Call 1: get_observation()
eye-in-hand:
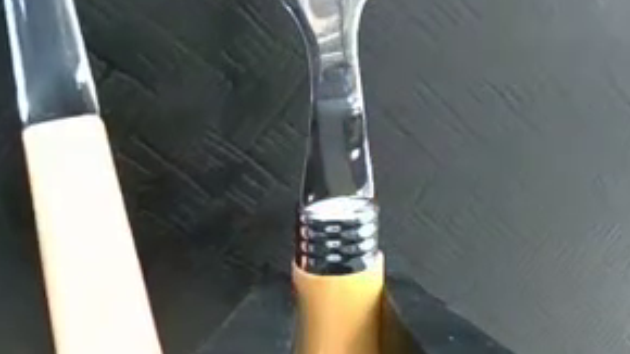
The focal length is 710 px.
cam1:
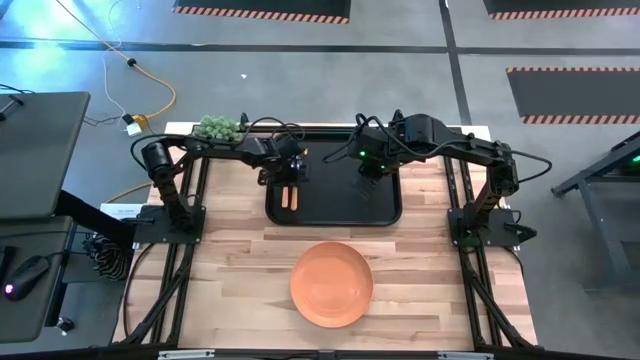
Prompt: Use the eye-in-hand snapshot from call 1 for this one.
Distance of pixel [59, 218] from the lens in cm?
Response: 9.3

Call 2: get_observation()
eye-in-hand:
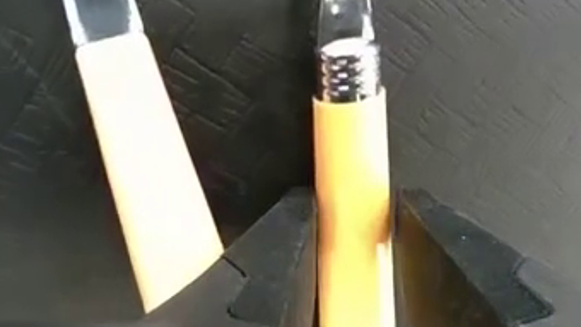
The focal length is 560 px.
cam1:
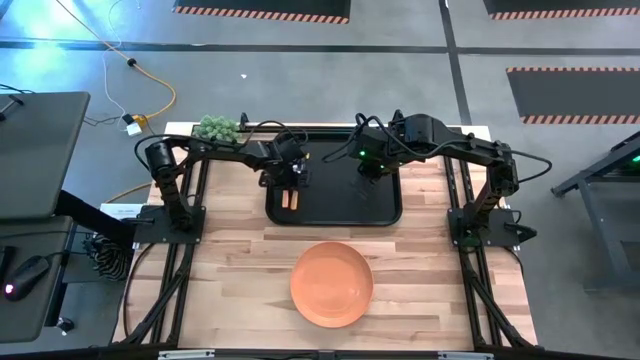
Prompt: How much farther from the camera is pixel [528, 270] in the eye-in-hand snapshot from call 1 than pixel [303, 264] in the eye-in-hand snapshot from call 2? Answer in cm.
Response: 7.1

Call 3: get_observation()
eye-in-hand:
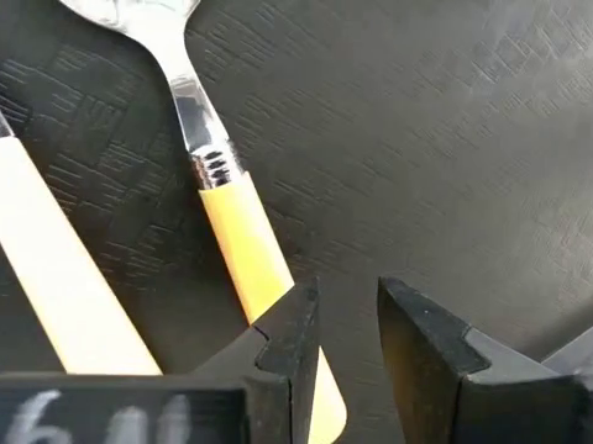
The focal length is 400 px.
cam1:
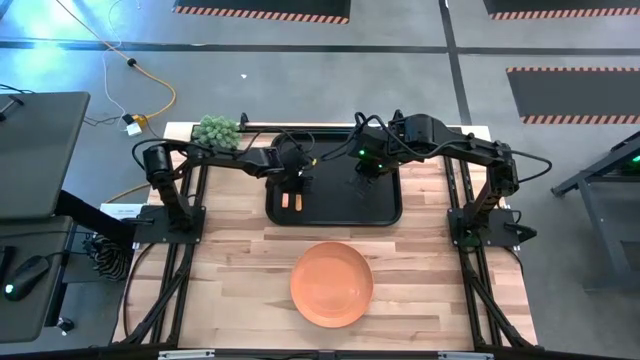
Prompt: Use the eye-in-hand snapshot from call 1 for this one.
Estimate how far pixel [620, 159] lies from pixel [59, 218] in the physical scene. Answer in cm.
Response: 11.4

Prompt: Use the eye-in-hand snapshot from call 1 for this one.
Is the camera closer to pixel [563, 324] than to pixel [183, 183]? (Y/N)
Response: N

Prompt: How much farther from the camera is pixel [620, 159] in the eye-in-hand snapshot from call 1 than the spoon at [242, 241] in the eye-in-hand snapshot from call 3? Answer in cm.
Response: 4.3

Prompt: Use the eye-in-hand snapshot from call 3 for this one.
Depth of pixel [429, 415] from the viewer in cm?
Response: 6.9

